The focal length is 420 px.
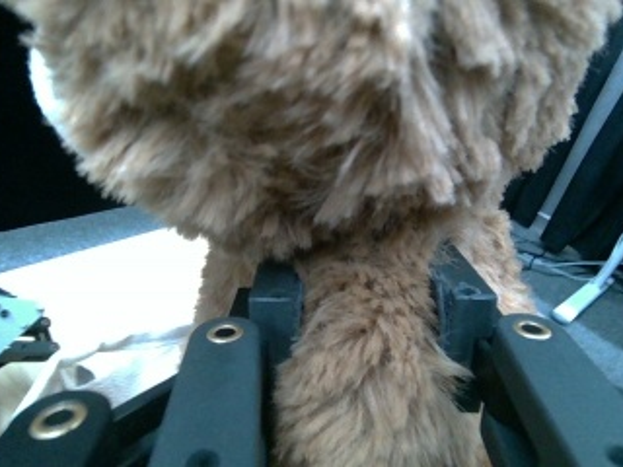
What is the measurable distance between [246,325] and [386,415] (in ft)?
0.09

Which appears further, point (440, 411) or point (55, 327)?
point (55, 327)

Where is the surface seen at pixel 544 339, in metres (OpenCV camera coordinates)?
(0.037, 0.017, 0.067)

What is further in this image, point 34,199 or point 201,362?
point 34,199

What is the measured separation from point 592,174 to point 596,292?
0.51 metres

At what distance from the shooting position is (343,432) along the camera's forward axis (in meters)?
0.07

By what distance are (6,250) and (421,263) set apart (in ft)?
5.26

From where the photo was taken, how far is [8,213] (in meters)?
1.35

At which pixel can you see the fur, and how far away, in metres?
[366, 370], 0.071 metres

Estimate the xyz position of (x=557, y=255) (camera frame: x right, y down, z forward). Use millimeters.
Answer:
(1170, 106, 1975)

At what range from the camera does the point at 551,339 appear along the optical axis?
6.7 centimetres

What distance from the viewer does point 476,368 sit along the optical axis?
0.07 meters

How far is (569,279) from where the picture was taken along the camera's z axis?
1.85 metres

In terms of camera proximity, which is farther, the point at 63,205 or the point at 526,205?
the point at 526,205

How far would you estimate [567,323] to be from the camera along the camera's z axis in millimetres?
1587

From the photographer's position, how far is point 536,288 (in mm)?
1760

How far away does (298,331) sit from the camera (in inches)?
3.03

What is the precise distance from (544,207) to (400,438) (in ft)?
7.58
